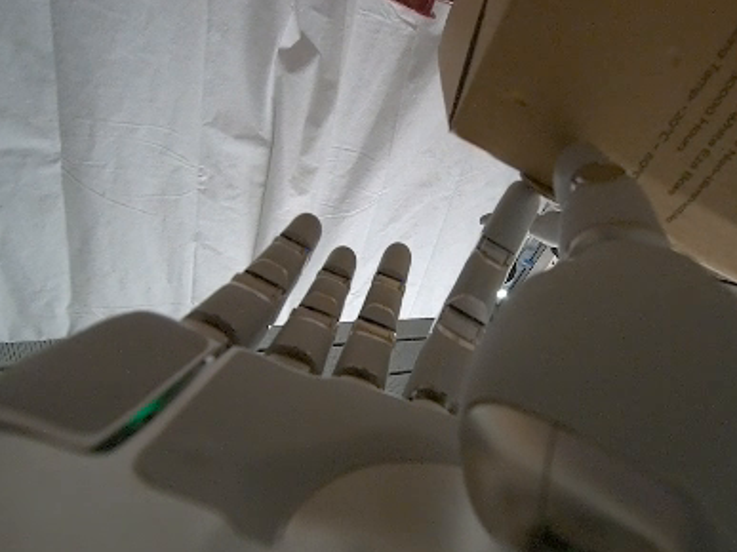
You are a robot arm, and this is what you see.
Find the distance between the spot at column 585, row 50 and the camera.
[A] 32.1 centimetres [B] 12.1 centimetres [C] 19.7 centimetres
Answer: [B] 12.1 centimetres
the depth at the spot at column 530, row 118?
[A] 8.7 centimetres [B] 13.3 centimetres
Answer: [B] 13.3 centimetres
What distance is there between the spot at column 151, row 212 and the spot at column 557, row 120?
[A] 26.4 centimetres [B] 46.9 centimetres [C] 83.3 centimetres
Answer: [C] 83.3 centimetres
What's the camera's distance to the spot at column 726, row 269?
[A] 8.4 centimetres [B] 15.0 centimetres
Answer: [B] 15.0 centimetres
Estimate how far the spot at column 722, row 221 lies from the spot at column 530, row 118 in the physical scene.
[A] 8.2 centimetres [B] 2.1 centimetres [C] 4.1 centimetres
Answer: [A] 8.2 centimetres
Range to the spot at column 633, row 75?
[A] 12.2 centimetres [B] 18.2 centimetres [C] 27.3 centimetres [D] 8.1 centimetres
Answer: [A] 12.2 centimetres
